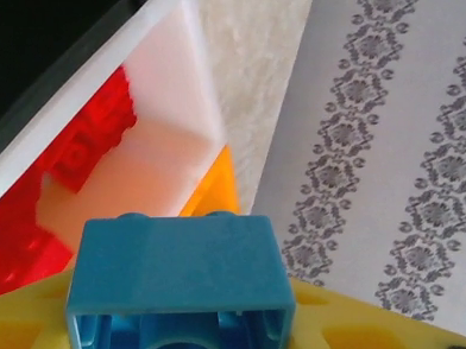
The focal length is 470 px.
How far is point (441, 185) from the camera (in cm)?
56.2
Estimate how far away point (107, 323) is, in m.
0.08
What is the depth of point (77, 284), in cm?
6.5
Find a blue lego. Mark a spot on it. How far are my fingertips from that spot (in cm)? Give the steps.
Where the fingertips would meet: pixel (182, 295), depth ≈ 9.4 cm
Blue lego: pixel (180, 311), depth ≈ 6.2 cm
Ahead = object depth - fingertip depth = 6.2 - 9.4 = -3.2 cm
Right of the fingertips ≈ -0.1 cm
Down from the fingertips ≈ -0.9 cm
Total distance = √(ahead² + right² + down²) = √((-3.2)² + (-0.1)² + (-0.9)²) = 3.3 cm
